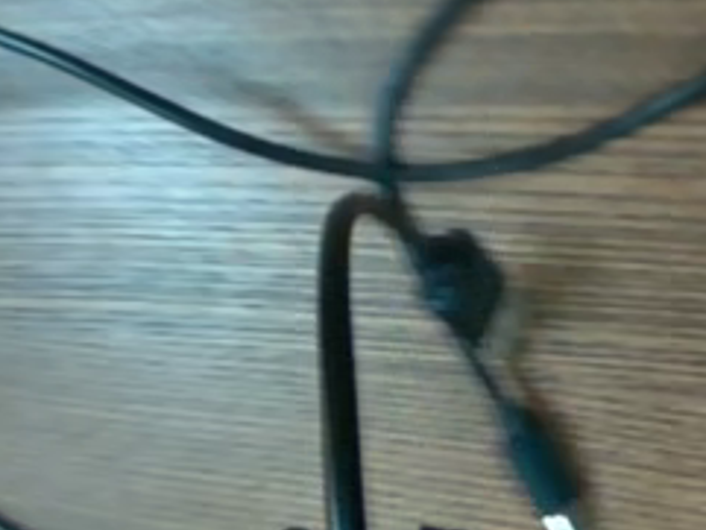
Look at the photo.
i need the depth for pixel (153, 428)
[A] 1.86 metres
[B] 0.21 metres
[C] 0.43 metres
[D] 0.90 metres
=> B
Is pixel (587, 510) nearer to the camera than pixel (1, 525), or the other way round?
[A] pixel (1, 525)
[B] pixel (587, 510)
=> B
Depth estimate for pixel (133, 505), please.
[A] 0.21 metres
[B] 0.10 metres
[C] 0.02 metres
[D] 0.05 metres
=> A
